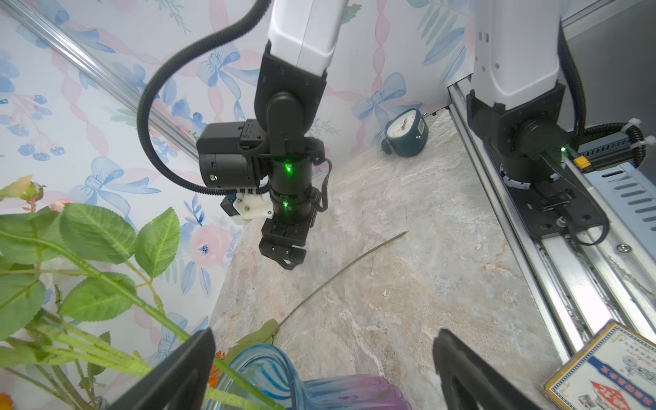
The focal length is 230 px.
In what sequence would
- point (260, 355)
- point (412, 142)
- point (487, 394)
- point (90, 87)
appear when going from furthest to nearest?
point (90, 87)
point (412, 142)
point (260, 355)
point (487, 394)

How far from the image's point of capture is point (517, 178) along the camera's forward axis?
0.324 metres

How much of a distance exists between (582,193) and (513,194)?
68 millimetres

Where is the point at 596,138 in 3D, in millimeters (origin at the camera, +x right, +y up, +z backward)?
(367, 89, -309)

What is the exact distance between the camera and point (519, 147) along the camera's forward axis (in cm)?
26.5

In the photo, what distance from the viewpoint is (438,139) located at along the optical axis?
0.482m

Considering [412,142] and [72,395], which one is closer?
[72,395]

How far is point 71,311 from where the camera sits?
17.1 centimetres

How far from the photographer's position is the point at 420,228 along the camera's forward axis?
39.8 centimetres

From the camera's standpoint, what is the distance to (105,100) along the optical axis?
600mm

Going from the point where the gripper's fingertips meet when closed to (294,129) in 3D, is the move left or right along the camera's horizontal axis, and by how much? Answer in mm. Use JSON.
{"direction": "left", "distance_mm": 29}

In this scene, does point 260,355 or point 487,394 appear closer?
point 487,394

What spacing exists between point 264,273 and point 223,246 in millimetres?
246

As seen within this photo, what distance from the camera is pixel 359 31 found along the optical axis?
1.589 feet

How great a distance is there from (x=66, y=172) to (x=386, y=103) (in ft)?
2.491

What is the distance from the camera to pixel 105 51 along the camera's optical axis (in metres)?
0.565

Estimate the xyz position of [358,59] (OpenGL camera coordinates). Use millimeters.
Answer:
(79, 318, -523)

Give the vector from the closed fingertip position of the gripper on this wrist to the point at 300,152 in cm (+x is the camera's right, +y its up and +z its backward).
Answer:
(-2.5, 10.7, -15.0)

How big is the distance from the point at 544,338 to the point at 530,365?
31 millimetres

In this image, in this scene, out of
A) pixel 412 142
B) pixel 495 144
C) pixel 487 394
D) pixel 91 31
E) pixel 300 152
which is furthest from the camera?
pixel 91 31

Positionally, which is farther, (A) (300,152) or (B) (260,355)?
(A) (300,152)

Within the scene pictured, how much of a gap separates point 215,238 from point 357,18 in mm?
679

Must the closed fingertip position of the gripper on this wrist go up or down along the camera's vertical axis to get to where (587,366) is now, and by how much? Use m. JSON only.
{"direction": "down", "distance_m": 0.082}

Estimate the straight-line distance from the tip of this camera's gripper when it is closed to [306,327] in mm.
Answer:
372

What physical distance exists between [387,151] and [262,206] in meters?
0.328

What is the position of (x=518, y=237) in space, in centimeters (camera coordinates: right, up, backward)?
(26.0, -3.6, -30.5)

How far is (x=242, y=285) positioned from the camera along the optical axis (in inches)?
24.67
